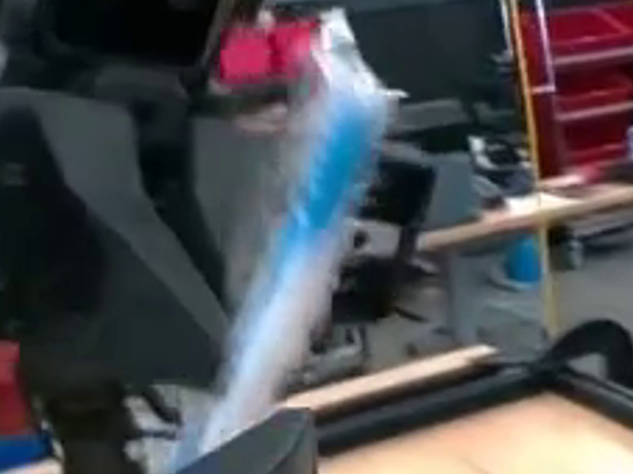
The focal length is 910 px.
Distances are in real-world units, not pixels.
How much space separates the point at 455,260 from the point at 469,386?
199.3cm

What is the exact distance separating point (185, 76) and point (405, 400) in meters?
0.528

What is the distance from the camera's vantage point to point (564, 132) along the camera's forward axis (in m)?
5.102

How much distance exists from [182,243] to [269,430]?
0.399 feet

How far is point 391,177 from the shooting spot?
0.895 feet

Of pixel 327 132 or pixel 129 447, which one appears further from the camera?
pixel 129 447

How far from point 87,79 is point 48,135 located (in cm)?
4.7

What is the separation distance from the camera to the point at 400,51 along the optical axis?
509.9 cm

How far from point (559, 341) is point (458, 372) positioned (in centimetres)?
9.4

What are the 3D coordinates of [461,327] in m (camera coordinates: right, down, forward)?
(0.463, 0.286, 2.802)

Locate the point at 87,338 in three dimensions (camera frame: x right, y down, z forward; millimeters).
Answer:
(-49, 23, 205)

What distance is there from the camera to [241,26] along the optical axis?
25.9 cm

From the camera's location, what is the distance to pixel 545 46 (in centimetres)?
505.5

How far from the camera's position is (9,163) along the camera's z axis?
0.210 metres

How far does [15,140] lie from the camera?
0.209 meters

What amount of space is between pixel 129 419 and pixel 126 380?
500 mm

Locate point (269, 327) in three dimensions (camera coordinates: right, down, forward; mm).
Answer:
(-8, 17, 169)

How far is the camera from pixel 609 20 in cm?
512.1

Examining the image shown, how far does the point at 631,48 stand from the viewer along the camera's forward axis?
16.551ft
